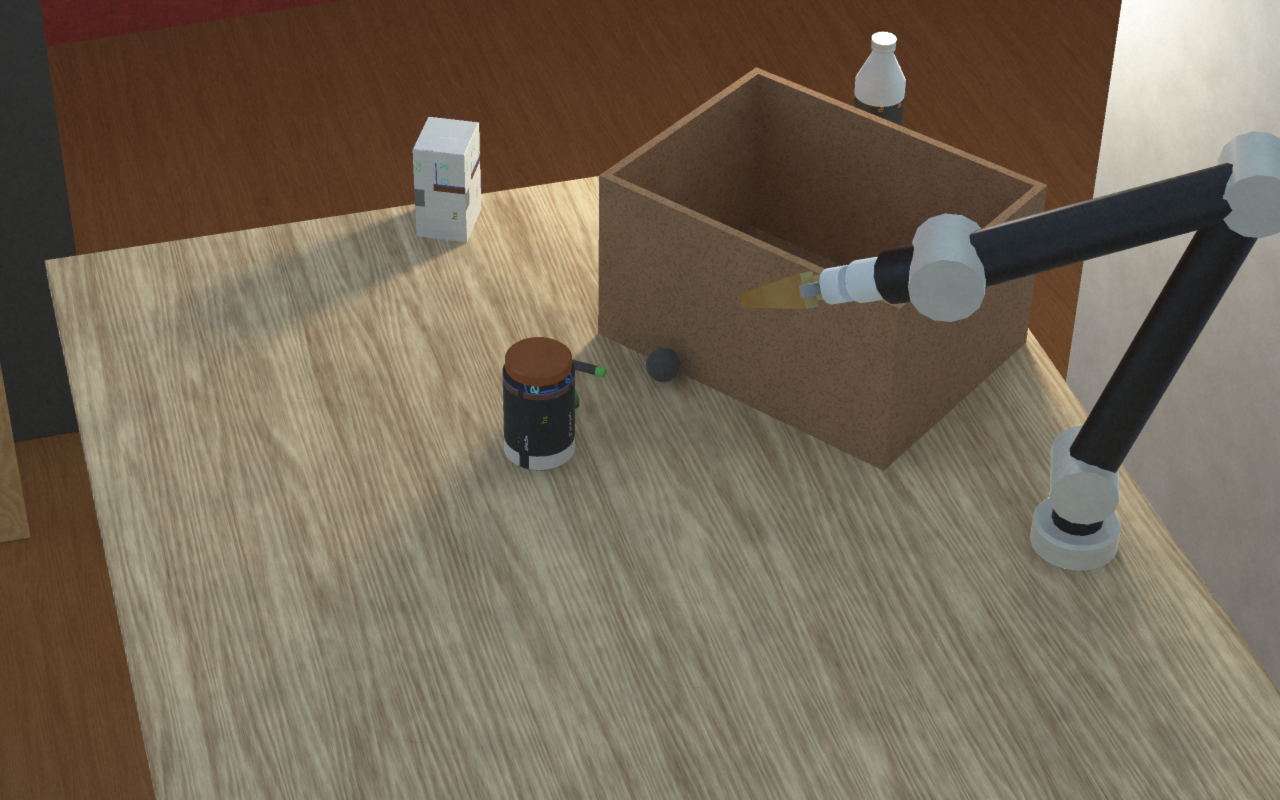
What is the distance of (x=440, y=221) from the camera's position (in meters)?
3.166

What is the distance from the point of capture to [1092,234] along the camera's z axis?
7.928 ft

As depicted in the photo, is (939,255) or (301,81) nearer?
(939,255)

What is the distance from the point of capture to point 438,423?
2.901 meters

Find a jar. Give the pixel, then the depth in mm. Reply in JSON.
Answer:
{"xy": [539, 403], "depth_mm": 2774}

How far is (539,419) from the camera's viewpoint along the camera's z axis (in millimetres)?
2788

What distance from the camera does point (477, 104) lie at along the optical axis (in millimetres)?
5143

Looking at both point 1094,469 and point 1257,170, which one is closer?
point 1257,170

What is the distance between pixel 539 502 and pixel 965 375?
20.12 inches

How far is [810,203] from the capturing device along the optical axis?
3.129 meters

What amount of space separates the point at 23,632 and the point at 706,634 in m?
1.645

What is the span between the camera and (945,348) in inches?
112.26

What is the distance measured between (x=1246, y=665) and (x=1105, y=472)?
239 millimetres

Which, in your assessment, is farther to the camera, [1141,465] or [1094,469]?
[1141,465]

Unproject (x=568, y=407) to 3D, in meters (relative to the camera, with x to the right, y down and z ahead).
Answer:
(-0.077, 0.008, 2.800)

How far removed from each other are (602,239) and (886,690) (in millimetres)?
664

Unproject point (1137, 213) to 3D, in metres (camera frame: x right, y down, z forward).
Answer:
(0.463, -0.174, 2.420)

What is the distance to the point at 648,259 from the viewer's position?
2.919 meters
